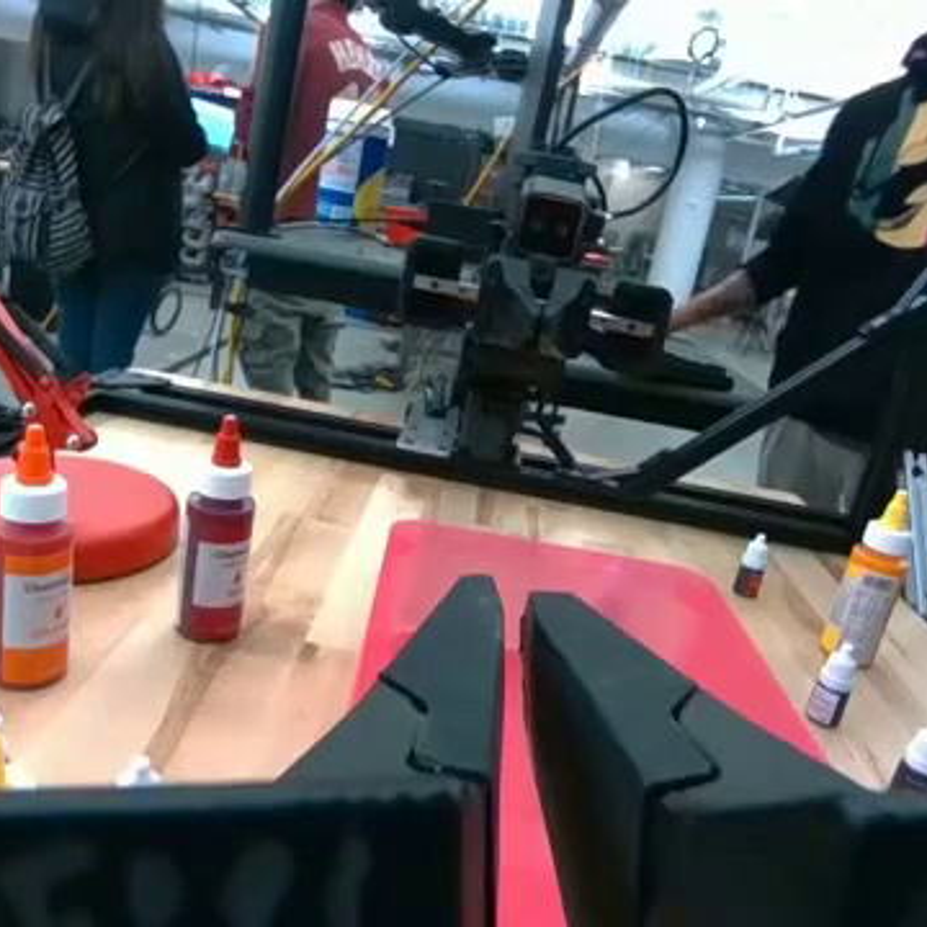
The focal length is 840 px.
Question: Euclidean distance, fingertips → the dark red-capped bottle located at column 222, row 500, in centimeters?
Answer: 34 cm

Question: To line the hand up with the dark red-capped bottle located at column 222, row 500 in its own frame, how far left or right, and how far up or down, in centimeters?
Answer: Left: 12 cm, down: 10 cm

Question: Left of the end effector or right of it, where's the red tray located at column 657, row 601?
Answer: Right

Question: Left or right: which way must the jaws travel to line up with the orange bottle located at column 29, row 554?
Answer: Left

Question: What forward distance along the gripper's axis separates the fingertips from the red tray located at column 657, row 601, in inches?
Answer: 14 in

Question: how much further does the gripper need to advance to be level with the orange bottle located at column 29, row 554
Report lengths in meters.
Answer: 0.23 m

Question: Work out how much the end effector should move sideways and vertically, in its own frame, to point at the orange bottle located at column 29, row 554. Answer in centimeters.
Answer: Left: 19 cm, down: 10 cm

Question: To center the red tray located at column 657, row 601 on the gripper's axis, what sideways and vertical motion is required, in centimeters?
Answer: Right: 12 cm, down: 19 cm

